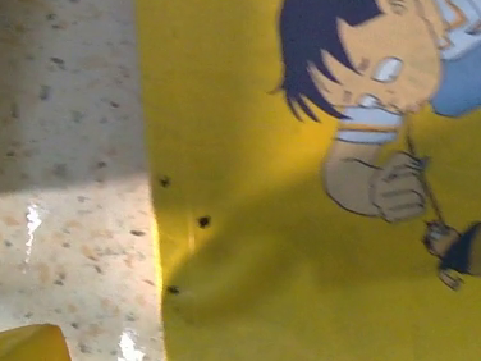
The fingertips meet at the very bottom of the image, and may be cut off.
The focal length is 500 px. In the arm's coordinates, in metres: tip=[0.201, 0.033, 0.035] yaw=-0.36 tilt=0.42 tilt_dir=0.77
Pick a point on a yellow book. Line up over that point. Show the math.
Yellow book: pixel (430, 86)
Going straight down, the gripper lands at: (301, 323)
Gap right in the image ≈ 0.027 m
Gap up in the image ≈ 0.051 m
Image right, in the arm's axes = (cos(yaw), sin(yaw)) = (cos(-0.36), sin(-0.36)) = (0.936, -0.352)
Image up, in the arm's axes = (-sin(yaw), cos(yaw)) = (0.352, 0.936)
Move = gap right × image right + gap up × image up = 0.027 × (0.936, -0.352) + 0.051 × (0.352, 0.936) = (0.043, 0.038) m
New position = tip + move = (0.201, 0.033) + (0.043, 0.038) = (0.244, 0.071) m
Length of the move = √(0.043² + 0.038²) = 0.057 m
Lined up before moving (within 0.02 m)? 0.057 ≥ 0.02, so no
